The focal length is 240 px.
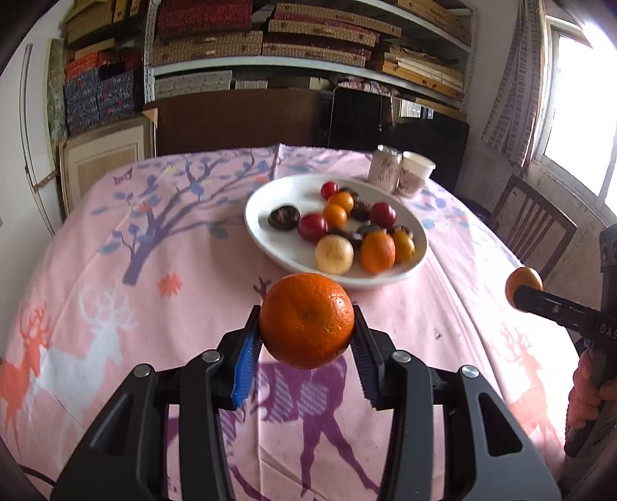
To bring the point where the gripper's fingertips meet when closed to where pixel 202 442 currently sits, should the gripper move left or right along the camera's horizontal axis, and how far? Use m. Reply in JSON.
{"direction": "left", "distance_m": 0.025}

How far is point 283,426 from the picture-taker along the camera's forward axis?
0.151 m

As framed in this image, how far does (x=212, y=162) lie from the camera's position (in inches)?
19.31

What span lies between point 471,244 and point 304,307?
1.308ft

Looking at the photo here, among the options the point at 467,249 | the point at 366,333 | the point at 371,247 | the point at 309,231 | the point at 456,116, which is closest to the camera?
the point at 366,333

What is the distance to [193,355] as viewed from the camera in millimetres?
184

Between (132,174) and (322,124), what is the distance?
944 millimetres

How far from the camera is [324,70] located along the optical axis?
3.364ft

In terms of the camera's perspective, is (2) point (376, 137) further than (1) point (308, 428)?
Yes

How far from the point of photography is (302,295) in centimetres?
9.9

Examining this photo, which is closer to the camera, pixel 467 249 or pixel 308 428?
pixel 308 428

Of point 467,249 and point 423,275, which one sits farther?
point 467,249

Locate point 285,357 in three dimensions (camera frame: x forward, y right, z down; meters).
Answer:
(0.095, -0.009, 0.045)

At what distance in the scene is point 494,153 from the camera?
1047 mm

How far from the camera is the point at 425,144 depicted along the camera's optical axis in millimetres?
1177

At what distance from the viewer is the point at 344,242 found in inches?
10.04

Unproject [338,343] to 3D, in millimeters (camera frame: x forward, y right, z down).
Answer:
(96, 14, 38)

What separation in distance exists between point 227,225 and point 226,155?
299mm

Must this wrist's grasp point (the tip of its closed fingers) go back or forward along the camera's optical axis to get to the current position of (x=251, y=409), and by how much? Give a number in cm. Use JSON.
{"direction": "forward", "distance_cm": 2.8}

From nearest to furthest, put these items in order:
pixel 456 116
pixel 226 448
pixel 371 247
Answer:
pixel 226 448 < pixel 371 247 < pixel 456 116

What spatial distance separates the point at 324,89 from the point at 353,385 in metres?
1.341

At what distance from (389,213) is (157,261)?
0.322 meters

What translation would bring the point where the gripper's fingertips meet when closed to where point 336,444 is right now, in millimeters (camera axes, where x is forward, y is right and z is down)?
(11, 24, 116)

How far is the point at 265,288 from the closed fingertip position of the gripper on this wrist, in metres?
0.130

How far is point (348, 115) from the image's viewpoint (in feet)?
3.310

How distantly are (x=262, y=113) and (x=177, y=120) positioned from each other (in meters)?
0.422

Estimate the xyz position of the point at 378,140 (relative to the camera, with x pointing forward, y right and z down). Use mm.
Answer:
(1123, 392, -604)
